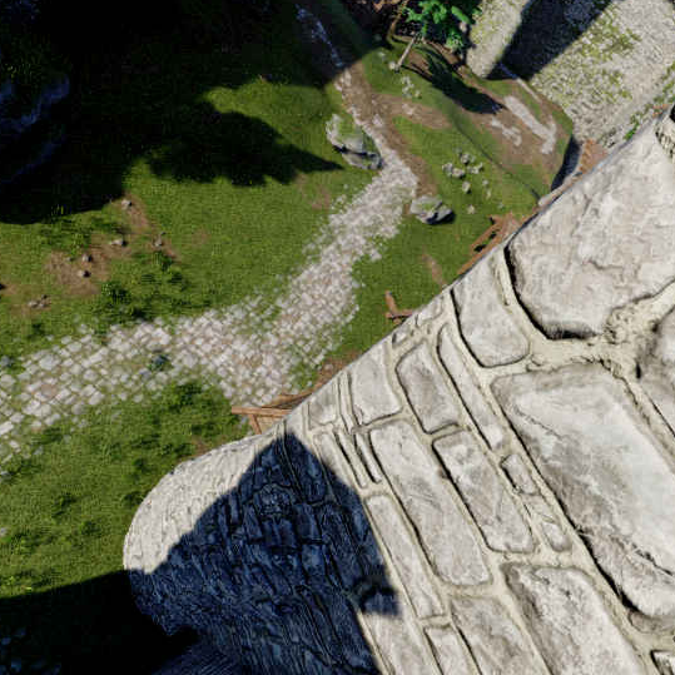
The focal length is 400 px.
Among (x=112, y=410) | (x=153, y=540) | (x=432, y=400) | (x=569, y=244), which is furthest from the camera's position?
(x=112, y=410)

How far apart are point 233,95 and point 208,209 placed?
727cm

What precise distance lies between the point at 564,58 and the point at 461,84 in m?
16.8

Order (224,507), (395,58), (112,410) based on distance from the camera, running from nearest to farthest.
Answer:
(224,507) < (112,410) < (395,58)

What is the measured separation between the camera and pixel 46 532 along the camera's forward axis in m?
9.90

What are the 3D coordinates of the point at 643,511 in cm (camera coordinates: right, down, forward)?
(131, 75, 178)

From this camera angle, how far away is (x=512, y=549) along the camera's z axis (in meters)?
2.34

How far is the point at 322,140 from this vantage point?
23.3 metres

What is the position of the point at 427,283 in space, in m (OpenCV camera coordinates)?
(4.89, -2.99, 21.85)

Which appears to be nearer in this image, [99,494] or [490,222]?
[99,494]

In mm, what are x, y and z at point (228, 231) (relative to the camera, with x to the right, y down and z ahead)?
(-4671, -4575, 16873)

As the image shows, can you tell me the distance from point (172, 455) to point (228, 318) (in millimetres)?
5232

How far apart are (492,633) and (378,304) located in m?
17.0

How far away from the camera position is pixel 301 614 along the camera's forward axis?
16.2ft

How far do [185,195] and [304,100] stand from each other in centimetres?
1142

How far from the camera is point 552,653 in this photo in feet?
7.52

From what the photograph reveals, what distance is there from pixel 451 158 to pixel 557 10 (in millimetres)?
30404

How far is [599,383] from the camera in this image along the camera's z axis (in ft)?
5.88

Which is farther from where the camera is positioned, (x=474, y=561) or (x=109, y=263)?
(x=109, y=263)

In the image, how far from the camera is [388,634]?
11.6ft

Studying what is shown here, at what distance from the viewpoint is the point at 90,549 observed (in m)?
10.2

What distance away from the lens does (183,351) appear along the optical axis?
13592 mm

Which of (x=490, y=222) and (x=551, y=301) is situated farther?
(x=490, y=222)
